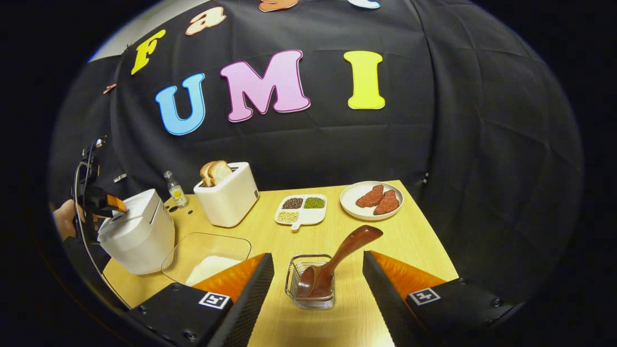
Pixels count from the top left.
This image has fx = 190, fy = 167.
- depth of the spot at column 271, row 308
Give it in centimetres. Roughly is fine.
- 24 cm.
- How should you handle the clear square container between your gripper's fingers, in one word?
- Gently
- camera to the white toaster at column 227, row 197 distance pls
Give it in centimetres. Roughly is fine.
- 49 cm.
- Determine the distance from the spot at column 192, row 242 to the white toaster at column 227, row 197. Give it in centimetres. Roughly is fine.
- 21 cm.
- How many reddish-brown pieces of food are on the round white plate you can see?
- There are two pieces on the plate.
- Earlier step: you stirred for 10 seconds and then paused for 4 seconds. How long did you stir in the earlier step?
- 10 seconds
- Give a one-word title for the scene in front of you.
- Breakfast
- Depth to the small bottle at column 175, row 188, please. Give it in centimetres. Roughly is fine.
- 62 cm.
